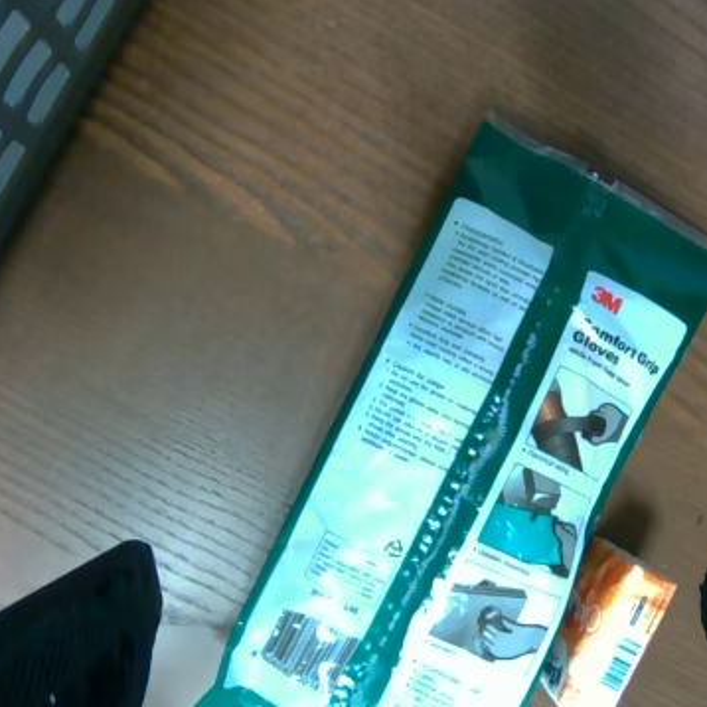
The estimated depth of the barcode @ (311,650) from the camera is 28.0 centimetres.
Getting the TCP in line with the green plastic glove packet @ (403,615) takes 1.0 centimetres left and 15.5 centimetres down.
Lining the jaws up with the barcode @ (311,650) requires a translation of 5.1 centimetres left and 16.9 centimetres down.
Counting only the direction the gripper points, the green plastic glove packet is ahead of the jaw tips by 13.1 centimetres.
